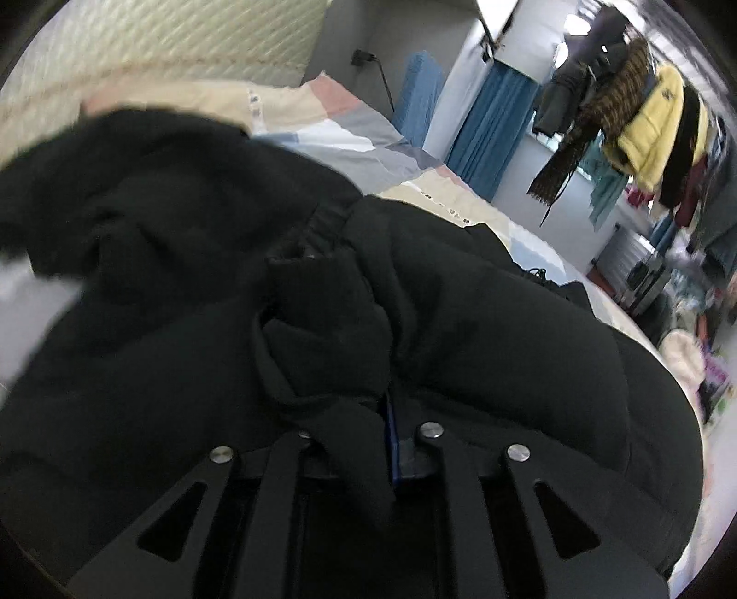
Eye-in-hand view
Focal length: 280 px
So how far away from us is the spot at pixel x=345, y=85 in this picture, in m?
1.046
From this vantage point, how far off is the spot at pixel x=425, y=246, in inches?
5.0
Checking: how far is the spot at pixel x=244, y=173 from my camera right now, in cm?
18.8
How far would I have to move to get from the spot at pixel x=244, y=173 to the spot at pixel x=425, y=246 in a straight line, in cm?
15.4
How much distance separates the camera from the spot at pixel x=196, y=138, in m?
0.168
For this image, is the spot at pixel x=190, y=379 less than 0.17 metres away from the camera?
yes
